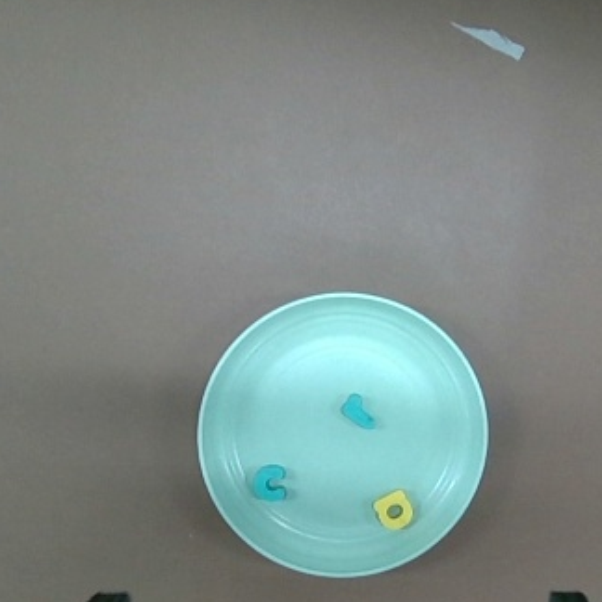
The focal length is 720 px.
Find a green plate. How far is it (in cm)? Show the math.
Position in the image: (346, 392)
Edges: (199, 435), (487, 435)
Apparent size = 487 - 199 = 288 px
Actual size ≈ 19.7 cm
Depth = focal length · actual size / apparent size = 720 · 19.7 / 288 = 49.2 cm
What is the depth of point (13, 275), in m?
0.495
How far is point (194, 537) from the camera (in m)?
0.518
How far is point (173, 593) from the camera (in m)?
0.520
